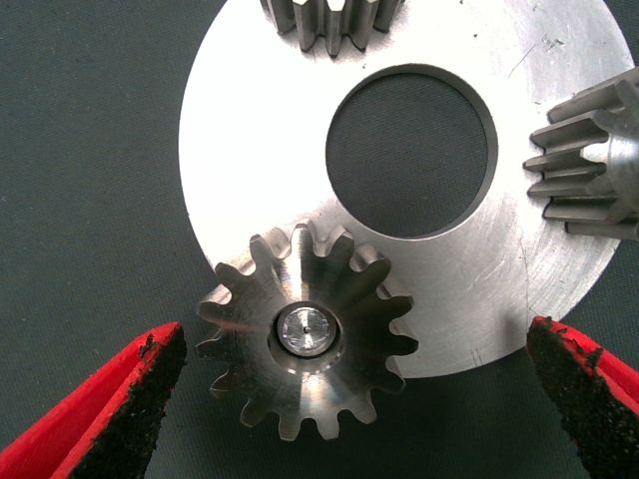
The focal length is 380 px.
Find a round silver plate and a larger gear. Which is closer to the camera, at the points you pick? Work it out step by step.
Round silver plate: pixel (251, 150), depth ≈ 11.3 cm
Larger gear: pixel (304, 344), depth ≈ 9.0 cm
Compare the depths: 9.0 < 11.3
Closer: larger gear
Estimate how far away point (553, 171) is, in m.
0.108
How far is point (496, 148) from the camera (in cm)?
11.5
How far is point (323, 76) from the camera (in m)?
0.111
